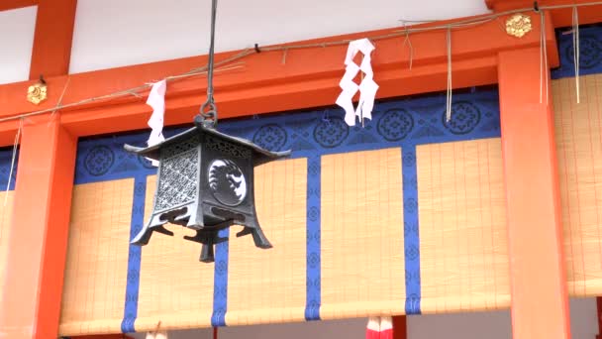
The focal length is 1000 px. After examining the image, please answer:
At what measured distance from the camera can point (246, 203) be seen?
3416mm

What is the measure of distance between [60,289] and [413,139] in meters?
1.94

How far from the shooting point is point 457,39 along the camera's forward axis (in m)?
4.59

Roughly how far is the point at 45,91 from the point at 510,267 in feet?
8.55

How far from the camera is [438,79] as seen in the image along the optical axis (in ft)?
15.3

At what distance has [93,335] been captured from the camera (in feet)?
17.6

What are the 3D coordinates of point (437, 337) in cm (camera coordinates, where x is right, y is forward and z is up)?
(101, 746, -125)

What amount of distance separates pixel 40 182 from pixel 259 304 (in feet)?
4.38

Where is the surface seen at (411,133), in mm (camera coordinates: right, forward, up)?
(527, 4781, 172)

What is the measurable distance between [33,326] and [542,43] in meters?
2.74

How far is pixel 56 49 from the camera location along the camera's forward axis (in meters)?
5.39

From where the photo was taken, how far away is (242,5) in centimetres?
513

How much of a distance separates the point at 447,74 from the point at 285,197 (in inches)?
38.4

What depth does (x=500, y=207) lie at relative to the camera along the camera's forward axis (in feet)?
14.8

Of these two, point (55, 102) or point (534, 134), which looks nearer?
point (534, 134)

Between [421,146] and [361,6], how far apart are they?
2.46ft

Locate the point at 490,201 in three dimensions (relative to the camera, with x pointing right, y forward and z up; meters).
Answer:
(0.86, 4.52, -0.15)

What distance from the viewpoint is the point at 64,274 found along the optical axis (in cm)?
516

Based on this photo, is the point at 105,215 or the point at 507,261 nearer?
the point at 507,261

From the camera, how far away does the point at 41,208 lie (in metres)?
5.07
